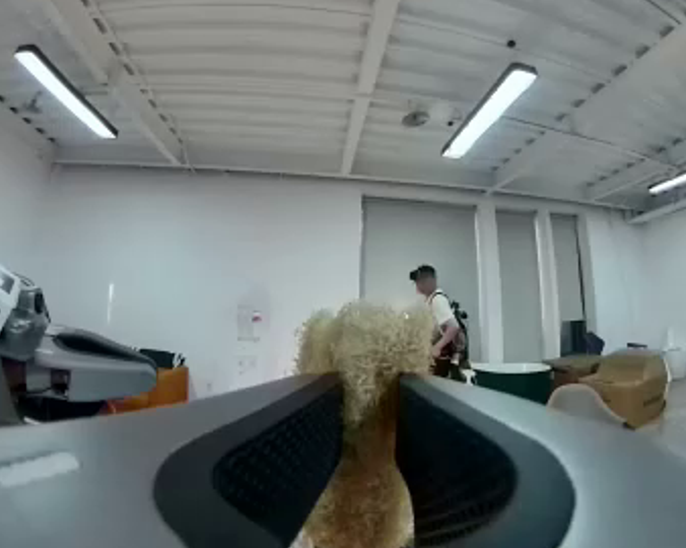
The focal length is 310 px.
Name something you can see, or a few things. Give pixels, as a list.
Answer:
- scrubber (358, 421)

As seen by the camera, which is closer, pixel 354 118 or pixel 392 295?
pixel 354 118

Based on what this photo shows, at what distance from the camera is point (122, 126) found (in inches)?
103.81

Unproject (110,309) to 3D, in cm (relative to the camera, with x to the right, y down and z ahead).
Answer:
(-259.0, 46.9, 306.4)

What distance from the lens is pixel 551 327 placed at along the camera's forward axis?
11.348ft

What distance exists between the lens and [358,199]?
344.0cm

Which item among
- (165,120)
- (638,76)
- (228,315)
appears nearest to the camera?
(638,76)

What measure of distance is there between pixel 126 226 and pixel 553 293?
5.26 metres

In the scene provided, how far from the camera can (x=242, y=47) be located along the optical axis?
5.418 ft

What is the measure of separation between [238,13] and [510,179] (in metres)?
3.11

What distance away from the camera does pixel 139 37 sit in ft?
4.87

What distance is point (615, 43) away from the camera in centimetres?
115.7

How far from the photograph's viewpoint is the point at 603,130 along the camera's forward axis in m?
2.09

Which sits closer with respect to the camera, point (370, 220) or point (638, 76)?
point (638, 76)

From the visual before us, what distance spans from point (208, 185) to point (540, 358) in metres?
4.62

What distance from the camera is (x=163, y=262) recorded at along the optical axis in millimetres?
3168

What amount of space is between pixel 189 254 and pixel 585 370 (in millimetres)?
4442

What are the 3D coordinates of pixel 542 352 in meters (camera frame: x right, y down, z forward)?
(2.555, 1.099, 3.504)
